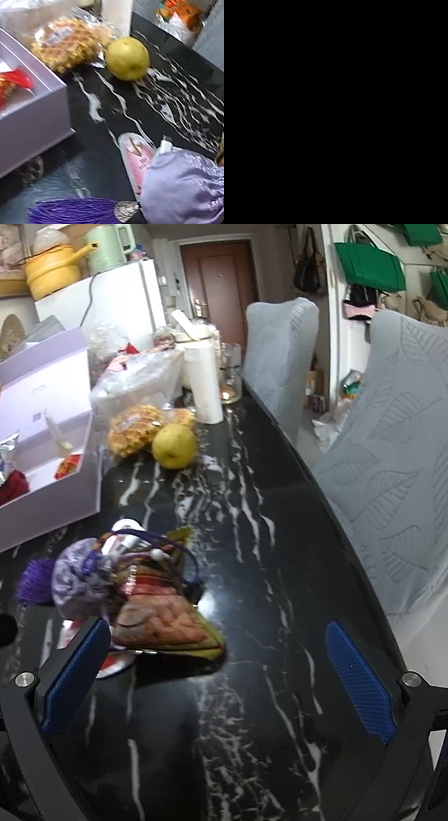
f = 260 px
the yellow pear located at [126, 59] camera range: 29.8 centimeters.
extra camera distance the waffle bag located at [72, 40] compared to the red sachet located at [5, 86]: 5.3 centimeters.
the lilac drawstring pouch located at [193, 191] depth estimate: 13.7 centimeters.
